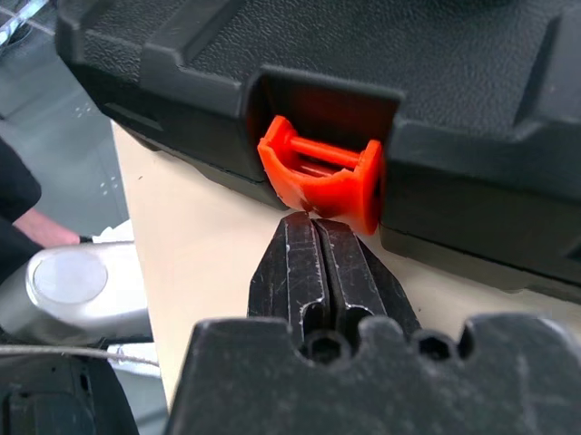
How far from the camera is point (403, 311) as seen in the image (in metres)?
0.06

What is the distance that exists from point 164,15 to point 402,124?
7.6 centimetres

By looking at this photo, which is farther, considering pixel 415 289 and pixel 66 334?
pixel 66 334

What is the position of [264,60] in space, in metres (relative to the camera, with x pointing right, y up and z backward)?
(-0.005, 0.036, -0.083)

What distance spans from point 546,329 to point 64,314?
307 mm

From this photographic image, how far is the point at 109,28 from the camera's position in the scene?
10.8 cm

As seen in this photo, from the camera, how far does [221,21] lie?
0.304 ft

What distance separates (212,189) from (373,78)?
103mm

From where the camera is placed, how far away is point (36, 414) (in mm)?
228

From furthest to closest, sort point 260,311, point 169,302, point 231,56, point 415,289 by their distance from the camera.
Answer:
1. point 169,302
2. point 415,289
3. point 231,56
4. point 260,311

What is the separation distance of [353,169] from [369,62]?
0.073 ft

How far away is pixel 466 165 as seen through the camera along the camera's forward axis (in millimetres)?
67

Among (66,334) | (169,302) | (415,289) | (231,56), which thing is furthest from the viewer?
(66,334)

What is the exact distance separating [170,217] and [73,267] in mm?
183

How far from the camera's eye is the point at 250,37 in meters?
0.09

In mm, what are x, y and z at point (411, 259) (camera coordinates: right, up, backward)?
(39, -13, -113)

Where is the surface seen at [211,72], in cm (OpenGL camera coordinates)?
(-1.8, 3.4, -8.6)

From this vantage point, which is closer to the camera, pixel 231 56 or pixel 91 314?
pixel 231 56

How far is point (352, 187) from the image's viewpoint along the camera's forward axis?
2.89 inches

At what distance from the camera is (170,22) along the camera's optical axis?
9.9cm

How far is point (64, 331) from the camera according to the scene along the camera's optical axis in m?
0.28

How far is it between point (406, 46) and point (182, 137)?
6.8 cm

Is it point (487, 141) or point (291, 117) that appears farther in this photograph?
point (291, 117)
